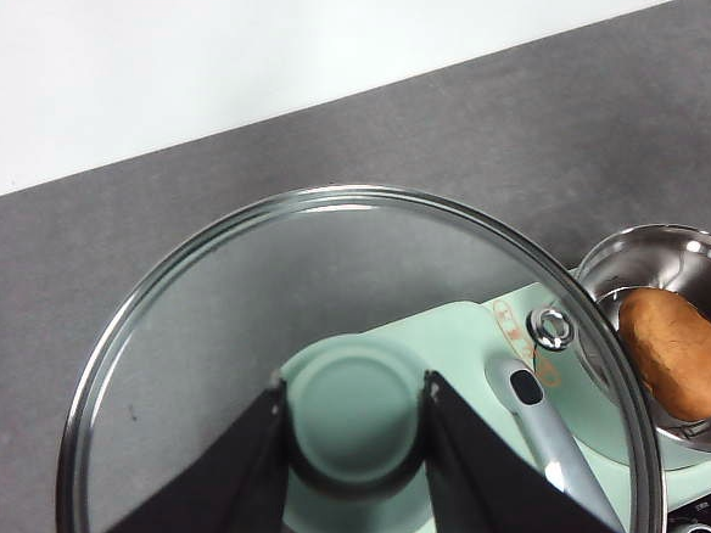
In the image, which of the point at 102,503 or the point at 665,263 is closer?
the point at 102,503

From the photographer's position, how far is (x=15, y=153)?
55.5 centimetres

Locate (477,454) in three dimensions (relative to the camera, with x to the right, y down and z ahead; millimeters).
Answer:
(19, 29, 87)

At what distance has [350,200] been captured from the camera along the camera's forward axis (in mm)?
175

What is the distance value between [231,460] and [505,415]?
0.992 feet

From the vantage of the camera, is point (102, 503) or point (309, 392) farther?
point (102, 503)

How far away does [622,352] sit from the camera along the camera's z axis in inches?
5.97

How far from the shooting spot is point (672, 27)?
0.700 meters

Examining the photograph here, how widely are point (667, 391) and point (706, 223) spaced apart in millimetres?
282

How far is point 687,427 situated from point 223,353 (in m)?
0.334

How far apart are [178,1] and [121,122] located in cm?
14.9

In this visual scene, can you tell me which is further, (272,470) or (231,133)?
(231,133)

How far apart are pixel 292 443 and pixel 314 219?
84 mm

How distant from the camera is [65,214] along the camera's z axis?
1.911ft

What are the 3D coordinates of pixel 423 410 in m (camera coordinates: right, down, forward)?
(0.013, 0.029, 0.110)

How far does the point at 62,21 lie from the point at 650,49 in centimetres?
64.9

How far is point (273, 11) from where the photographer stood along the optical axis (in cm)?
52.3

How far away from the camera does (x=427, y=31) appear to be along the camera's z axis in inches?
24.29

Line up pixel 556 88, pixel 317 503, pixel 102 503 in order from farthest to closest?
pixel 556 88
pixel 102 503
pixel 317 503

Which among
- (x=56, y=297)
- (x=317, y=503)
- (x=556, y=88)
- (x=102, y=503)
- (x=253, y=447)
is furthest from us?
(x=556, y=88)

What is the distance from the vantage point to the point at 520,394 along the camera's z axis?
32.7cm

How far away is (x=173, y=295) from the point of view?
0.163m

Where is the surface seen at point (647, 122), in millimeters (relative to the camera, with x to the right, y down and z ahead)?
(330, -164, 628)
